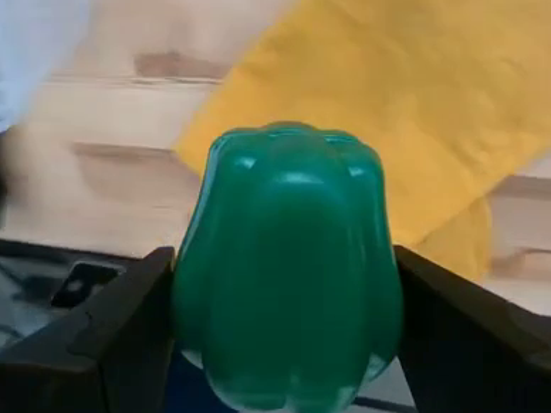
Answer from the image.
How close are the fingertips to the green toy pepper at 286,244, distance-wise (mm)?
33 millimetres

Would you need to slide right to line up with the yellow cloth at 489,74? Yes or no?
yes

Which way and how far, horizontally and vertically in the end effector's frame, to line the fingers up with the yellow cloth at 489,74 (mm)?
right by 90 millimetres, up by 34 millimetres

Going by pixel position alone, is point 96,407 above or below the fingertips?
below

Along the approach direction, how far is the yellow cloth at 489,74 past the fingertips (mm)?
95 millimetres

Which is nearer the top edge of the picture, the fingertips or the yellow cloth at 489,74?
the yellow cloth at 489,74

